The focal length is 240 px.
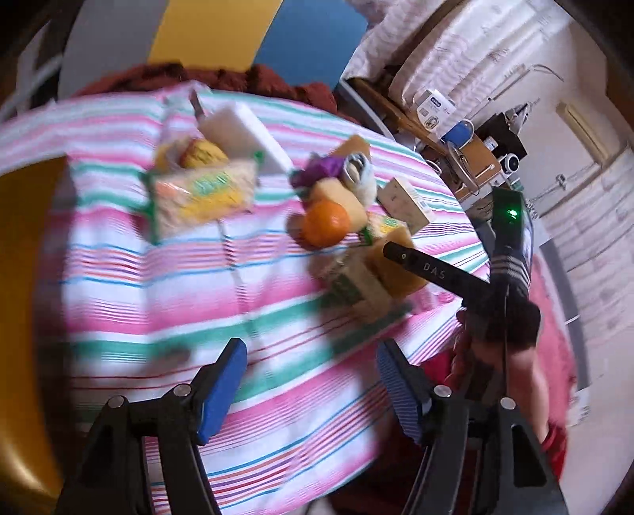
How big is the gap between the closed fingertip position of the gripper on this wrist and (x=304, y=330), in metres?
0.08

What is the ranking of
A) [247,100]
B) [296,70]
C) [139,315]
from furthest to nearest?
[296,70]
[247,100]
[139,315]

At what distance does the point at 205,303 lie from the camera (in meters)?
0.17

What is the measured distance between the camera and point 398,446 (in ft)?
0.63

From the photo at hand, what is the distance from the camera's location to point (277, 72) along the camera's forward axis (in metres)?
0.67

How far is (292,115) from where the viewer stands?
1.248 feet

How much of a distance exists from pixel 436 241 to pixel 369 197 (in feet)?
0.70

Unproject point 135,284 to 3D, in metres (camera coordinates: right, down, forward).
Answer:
(-0.139, 0.007, 0.154)

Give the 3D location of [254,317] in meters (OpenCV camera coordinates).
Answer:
(-0.045, 0.033, 0.187)

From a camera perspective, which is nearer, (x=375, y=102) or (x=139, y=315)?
(x=139, y=315)

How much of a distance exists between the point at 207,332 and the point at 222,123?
17.0 cm

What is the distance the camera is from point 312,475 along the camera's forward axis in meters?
0.14

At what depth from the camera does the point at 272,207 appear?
253 millimetres

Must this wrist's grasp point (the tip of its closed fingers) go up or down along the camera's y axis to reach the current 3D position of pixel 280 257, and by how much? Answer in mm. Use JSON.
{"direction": "up", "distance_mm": 52}

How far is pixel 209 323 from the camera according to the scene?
167 mm

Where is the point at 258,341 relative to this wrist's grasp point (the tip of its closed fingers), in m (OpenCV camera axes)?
(-0.041, 0.016, 0.049)

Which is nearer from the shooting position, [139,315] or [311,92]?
[139,315]

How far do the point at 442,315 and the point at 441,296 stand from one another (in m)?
0.03

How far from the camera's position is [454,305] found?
36.0 centimetres

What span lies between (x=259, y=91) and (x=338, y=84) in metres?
0.51

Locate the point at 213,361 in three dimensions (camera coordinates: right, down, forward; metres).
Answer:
(-0.070, 0.061, 0.156)

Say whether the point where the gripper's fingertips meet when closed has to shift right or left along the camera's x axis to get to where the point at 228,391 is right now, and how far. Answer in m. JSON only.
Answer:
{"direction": "left", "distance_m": 0.035}

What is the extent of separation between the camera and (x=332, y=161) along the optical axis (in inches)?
10.94

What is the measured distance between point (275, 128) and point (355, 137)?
0.436ft

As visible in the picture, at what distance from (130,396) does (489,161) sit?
2295 millimetres

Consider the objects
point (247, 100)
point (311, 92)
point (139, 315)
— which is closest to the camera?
point (139, 315)

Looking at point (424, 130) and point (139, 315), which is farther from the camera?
point (424, 130)
